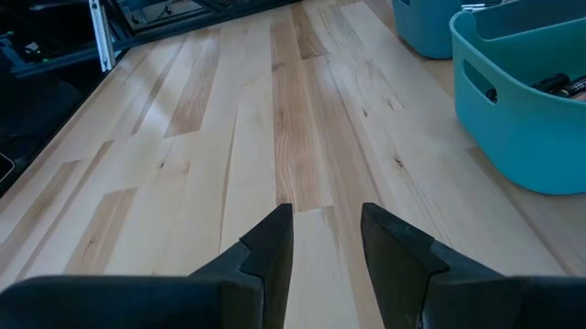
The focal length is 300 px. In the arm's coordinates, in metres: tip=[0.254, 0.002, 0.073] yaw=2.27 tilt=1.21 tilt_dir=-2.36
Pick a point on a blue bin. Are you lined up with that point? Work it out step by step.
Blue bin: pixel (514, 49)
Where the gripper would land, going straight down: (349, 314)
Error right in the picture ≈ 0.164 m
Error up in the picture ≈ 0.178 m
Picture right, in the arm's axes = (cos(yaw), sin(yaw)) = (cos(2.27), sin(2.27)) = (-0.644, 0.765)
Picture up, in the arm's axes = (-sin(yaw), cos(yaw)) = (-0.765, -0.644)
Move = error right × picture right + error up × picture up = 0.164 × (-0.644, 0.765) + 0.178 × (-0.765, -0.644) = (-0.242, 0.011) m
Goal = tip + move = (0.254, 0.002) + (-0.242, 0.011) = (0.012, 0.013) m
Length of the move = √((-0.242)² + 0.011²) = 0.242 m
Lined up (within 0.02 m)? 0.242 ≥ 0.02, so no
